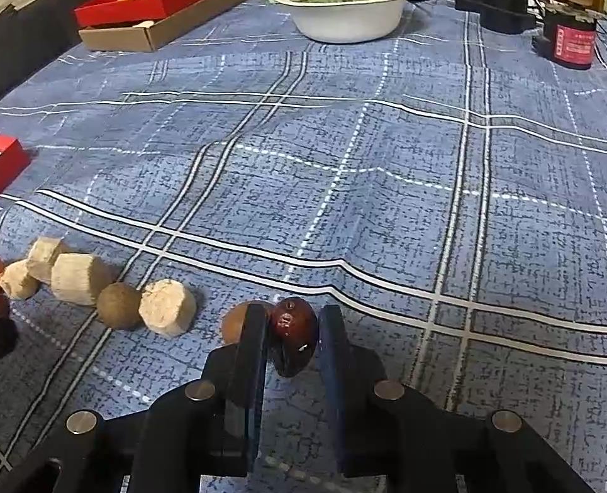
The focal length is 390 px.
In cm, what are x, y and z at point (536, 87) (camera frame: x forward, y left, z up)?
(25.6, -19.2, 12.6)

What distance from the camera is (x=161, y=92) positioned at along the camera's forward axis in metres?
0.333

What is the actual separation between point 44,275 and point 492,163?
0.879 feet

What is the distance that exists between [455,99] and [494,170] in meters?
0.083

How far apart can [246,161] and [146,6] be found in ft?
1.252

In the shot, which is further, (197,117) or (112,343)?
(197,117)

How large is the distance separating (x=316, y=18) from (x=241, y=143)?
0.179 meters

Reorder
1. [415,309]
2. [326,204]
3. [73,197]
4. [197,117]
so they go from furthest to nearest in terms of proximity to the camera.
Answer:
[197,117] > [73,197] > [326,204] > [415,309]

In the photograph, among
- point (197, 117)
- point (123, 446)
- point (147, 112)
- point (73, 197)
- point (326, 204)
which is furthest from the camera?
point (147, 112)

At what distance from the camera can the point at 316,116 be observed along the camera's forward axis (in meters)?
0.255

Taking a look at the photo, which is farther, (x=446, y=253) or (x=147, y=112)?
(x=147, y=112)

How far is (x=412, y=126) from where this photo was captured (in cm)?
23.8

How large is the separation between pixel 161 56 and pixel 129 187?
0.268 meters

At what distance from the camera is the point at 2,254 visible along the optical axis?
22.0 centimetres

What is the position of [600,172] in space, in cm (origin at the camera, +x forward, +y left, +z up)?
(18.5, -18.5, 4.3)

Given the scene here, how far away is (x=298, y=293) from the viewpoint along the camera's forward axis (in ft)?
0.554

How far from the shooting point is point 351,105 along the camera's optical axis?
0.261 meters

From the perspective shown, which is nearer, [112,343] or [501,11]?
[112,343]

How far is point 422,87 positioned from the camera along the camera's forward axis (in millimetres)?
270

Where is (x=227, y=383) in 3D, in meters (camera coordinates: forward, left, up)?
(0.080, 0.016, -0.030)

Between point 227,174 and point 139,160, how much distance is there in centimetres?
6.7

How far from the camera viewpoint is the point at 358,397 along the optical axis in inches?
3.07

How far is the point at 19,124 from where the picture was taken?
1.227 feet
